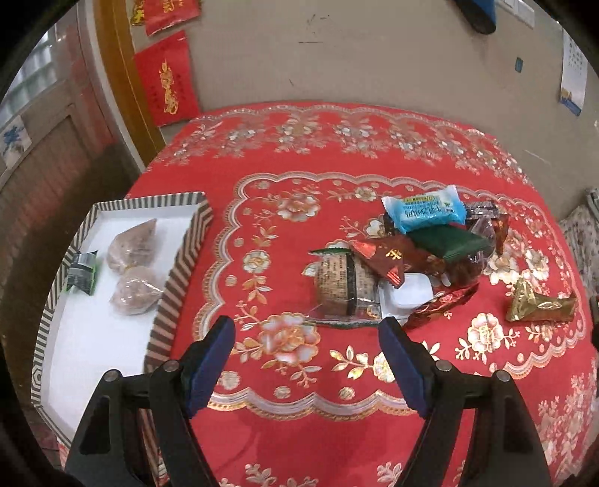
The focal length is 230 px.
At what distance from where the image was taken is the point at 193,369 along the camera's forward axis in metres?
0.069

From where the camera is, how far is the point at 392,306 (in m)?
0.182

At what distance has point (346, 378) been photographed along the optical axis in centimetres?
16.2

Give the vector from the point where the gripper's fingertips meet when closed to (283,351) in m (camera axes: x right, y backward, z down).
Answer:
(-0.018, -0.045, 0.041)

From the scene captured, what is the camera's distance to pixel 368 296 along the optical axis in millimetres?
177

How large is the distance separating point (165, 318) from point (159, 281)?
6.1cm

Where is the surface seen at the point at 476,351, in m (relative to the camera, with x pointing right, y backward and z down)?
(0.165, -0.162, 0.090)

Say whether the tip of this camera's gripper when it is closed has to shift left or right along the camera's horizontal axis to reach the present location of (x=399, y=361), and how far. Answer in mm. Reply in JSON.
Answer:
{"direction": "right", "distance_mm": 40}

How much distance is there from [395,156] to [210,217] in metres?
0.288

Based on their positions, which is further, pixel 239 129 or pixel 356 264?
pixel 239 129

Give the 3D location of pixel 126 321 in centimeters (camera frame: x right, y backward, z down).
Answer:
(-19.0, -18.3, 6.8)

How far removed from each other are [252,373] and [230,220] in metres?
0.169

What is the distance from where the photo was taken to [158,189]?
0.297 metres

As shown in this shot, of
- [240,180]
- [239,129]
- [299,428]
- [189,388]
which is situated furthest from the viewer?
[239,129]

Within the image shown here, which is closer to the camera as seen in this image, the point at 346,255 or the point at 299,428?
the point at 299,428

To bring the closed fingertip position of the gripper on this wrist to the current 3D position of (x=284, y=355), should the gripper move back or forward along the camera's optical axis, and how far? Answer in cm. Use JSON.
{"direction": "forward", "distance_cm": 4.3}

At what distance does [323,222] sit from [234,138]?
0.861 ft

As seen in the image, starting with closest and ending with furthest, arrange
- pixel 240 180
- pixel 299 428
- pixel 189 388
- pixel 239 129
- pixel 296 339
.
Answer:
pixel 189 388 → pixel 299 428 → pixel 296 339 → pixel 240 180 → pixel 239 129

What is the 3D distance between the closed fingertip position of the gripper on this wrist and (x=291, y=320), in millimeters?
63

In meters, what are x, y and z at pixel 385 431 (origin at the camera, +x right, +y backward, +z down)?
(0.064, -0.135, 0.138)

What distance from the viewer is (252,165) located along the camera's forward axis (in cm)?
31.0

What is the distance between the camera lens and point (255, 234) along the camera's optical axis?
24.0 cm

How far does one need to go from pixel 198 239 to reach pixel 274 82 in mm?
452

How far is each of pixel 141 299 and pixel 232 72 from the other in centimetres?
53.7

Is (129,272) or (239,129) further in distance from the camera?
(239,129)

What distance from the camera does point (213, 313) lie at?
193 millimetres

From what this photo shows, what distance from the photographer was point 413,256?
197 millimetres
